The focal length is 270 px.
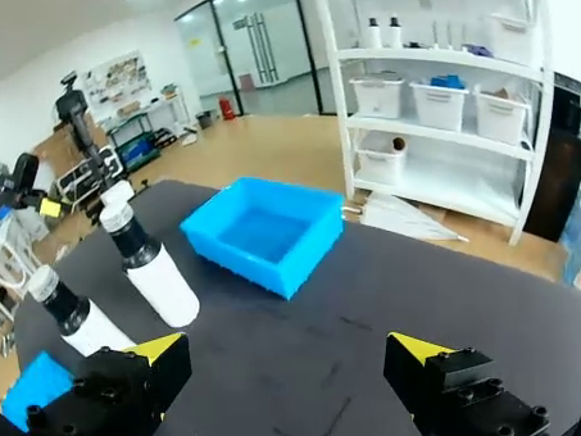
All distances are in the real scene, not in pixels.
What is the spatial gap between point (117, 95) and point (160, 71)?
91.1 centimetres

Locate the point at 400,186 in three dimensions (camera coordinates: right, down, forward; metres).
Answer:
(0.656, -0.198, 1.528)

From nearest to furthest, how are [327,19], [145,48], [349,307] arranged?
[349,307] < [327,19] < [145,48]

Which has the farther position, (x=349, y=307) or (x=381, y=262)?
(x=381, y=262)

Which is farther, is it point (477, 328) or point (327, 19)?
point (327, 19)

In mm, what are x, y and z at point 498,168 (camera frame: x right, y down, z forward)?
(1323, -356, 1351)

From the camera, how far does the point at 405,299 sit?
0.323m

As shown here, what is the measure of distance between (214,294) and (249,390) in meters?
0.170

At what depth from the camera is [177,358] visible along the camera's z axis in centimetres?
9.0

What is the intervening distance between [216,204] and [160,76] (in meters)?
4.757

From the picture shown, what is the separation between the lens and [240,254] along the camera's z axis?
36.2 cm

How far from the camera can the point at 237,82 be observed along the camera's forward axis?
4.030m

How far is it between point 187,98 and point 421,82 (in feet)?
14.401

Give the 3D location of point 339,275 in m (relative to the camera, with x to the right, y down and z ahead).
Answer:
(0.070, 0.082, 0.381)

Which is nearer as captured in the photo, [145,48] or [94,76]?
[94,76]

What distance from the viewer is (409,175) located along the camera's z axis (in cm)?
159.3

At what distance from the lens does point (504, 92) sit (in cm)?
97.1

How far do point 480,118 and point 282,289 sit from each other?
1.245 metres

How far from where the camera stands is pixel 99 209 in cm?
242.1

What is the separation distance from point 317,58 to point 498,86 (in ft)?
8.255

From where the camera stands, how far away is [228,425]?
0.229 metres

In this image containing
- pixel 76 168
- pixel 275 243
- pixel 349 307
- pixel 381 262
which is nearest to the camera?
pixel 349 307

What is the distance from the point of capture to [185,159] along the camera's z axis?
3248 millimetres
